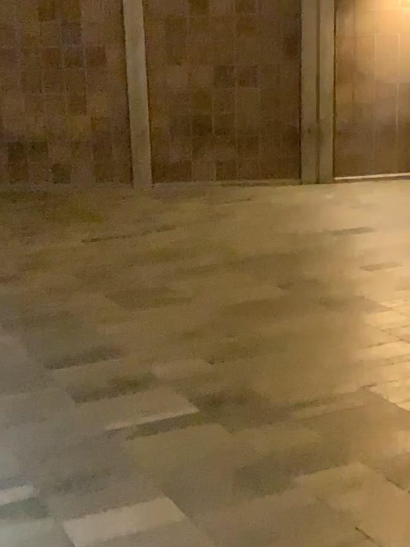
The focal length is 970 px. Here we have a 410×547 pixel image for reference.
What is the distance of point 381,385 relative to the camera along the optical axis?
4457mm

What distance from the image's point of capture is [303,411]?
4158 millimetres

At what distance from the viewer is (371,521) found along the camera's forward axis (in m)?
3.17

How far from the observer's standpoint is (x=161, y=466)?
3.68 meters

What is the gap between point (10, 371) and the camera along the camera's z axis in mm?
4829

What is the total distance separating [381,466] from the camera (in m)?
3.59
